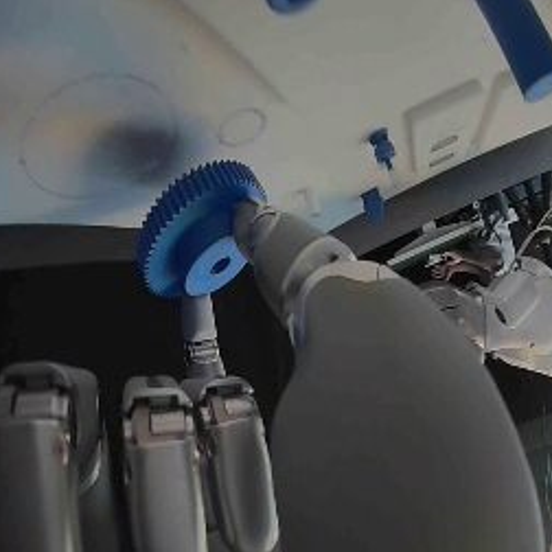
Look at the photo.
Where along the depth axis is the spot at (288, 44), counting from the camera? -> 8.9 centimeters
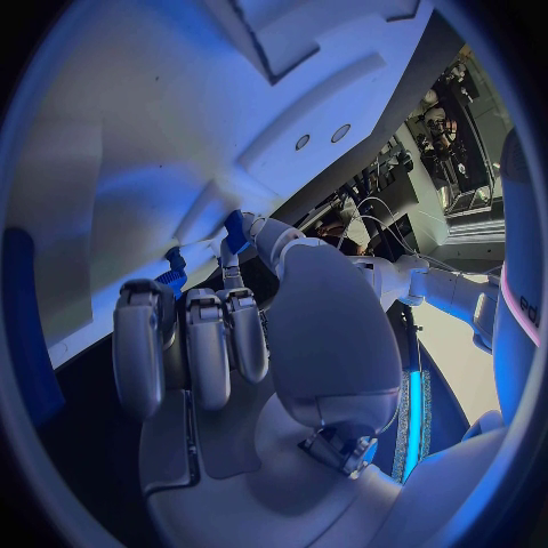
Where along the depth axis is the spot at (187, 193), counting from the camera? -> 7.8 centimeters
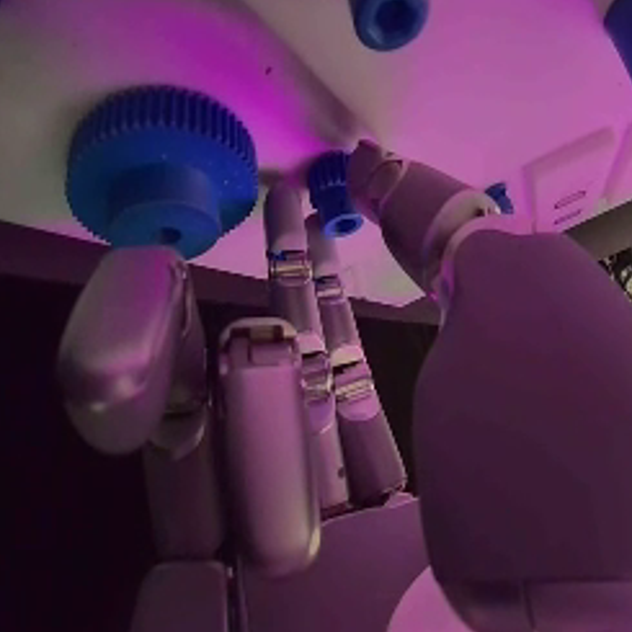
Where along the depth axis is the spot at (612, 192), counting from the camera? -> 18.5 centimeters
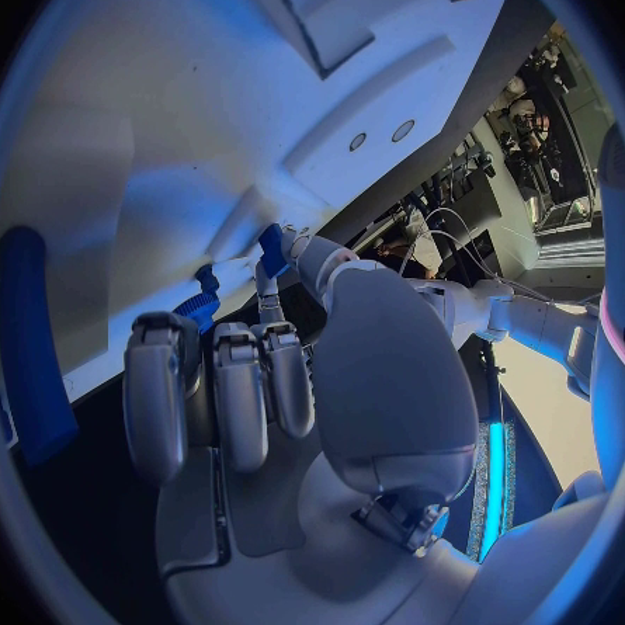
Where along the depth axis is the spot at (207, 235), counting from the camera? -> 9.7 centimeters
